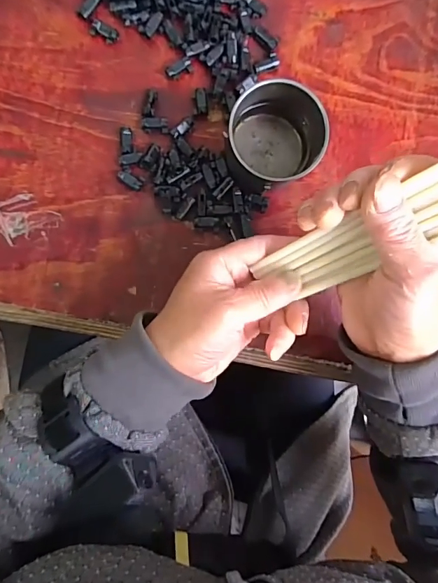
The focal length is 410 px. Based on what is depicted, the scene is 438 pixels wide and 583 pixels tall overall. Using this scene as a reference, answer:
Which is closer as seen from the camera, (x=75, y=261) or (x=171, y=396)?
(x=171, y=396)

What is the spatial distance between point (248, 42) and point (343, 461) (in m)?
0.436

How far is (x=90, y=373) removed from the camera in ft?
0.920

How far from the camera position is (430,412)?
0.899ft

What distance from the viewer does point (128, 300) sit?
14.69 inches

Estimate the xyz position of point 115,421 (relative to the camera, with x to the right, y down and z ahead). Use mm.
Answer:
(-69, 87, 274)

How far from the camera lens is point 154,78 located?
1.238 ft

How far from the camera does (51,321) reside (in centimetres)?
36.8

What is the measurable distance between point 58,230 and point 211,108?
0.180 m

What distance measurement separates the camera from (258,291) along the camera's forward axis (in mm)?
277

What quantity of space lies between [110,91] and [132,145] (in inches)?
2.17

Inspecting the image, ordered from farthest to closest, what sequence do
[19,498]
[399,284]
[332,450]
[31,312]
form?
[332,450] → [31,312] → [19,498] → [399,284]

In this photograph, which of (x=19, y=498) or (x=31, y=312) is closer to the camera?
(x=19, y=498)

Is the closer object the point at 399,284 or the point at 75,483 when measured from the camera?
the point at 399,284

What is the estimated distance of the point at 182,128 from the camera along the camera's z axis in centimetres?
37.0

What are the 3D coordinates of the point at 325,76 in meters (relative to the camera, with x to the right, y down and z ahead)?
(0.101, -0.203, 0.388)

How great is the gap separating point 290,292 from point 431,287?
0.285 feet

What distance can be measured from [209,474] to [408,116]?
0.385 metres

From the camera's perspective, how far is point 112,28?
37.1cm

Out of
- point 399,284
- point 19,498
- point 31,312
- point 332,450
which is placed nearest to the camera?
point 399,284

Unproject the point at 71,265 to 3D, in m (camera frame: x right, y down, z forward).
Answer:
(-0.133, -0.024, 0.370)

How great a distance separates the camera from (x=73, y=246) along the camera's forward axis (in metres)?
0.372

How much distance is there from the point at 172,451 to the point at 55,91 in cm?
34.2
